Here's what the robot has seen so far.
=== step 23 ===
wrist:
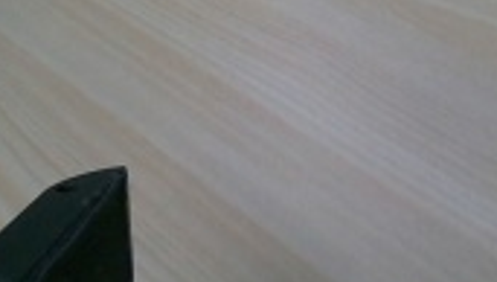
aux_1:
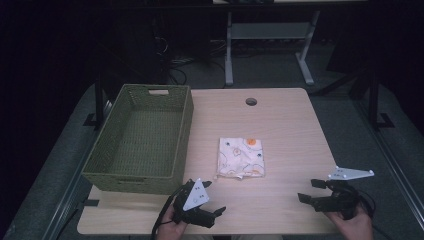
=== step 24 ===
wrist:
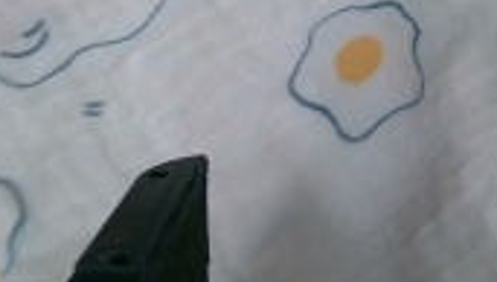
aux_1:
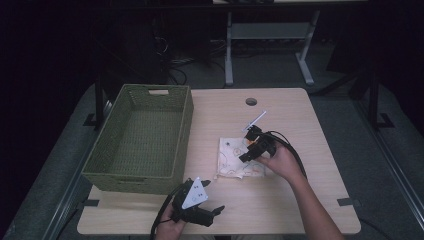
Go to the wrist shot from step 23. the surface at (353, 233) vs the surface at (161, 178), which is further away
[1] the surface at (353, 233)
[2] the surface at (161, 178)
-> [2] the surface at (161, 178)
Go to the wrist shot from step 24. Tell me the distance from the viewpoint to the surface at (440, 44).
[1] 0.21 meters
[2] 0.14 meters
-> [2] 0.14 meters
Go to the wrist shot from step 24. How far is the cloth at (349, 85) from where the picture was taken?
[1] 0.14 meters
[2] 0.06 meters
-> [1] 0.14 meters
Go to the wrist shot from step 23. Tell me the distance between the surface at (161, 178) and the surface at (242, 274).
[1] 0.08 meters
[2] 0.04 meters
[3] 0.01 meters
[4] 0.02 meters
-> [2] 0.04 meters
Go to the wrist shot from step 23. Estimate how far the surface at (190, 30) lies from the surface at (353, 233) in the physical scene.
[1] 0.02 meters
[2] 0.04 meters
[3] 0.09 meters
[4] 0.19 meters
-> [3] 0.09 meters
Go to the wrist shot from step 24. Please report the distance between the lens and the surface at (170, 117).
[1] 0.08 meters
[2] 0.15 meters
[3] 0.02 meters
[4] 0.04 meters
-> [2] 0.15 meters
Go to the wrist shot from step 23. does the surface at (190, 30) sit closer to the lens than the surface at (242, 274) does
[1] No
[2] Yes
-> [1] No
